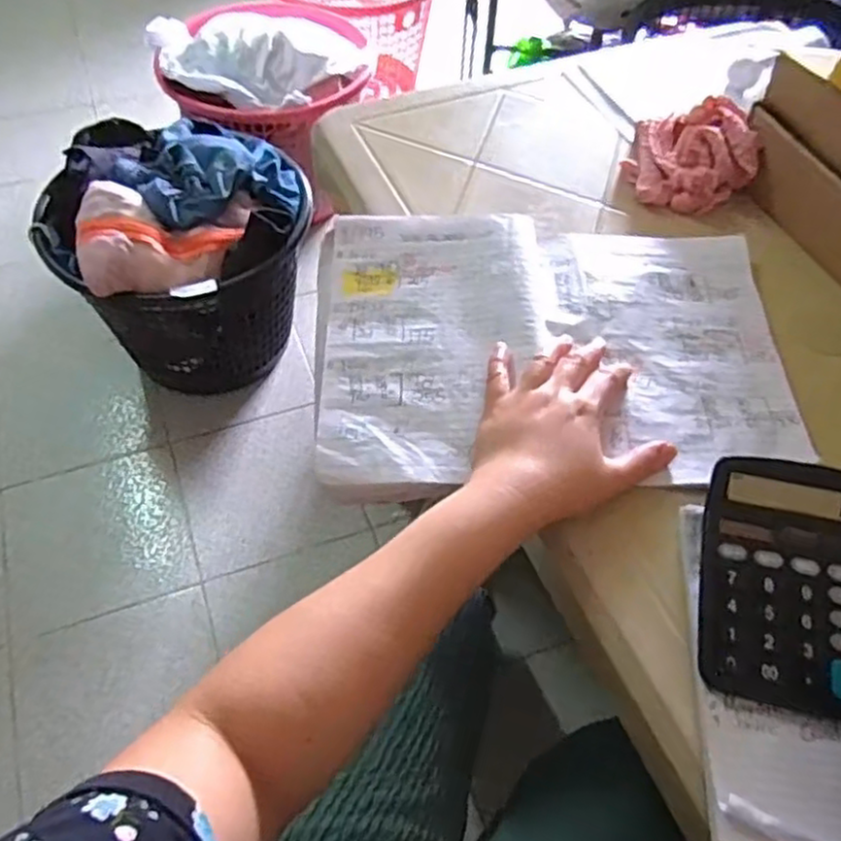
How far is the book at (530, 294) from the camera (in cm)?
55.1
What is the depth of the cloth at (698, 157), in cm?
65.4
